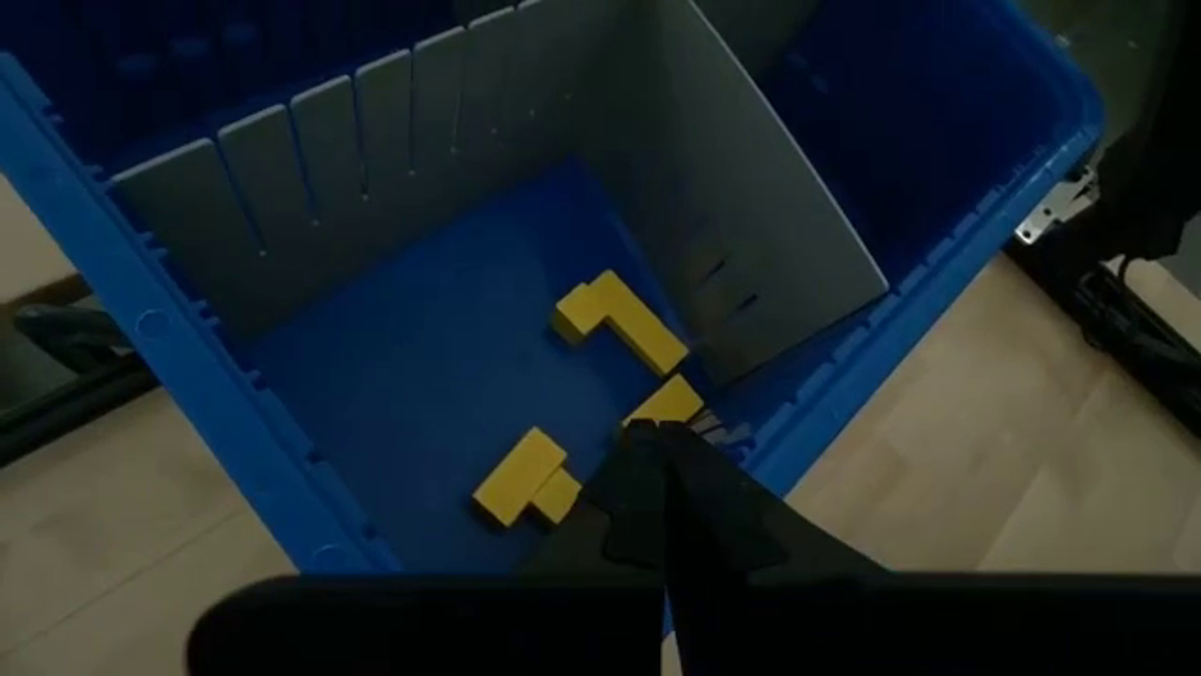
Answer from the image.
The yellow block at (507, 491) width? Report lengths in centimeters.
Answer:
The real width of the yellow block at (507, 491) is roughly 2.9 centimeters.
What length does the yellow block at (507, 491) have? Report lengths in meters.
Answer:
The actual length of the yellow block at (507, 491) is close to 0.057 meters.
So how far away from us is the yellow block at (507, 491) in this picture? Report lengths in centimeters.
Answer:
In camera coordinates, the yellow block at (507, 491) has a depth of 37.0 centimeters.
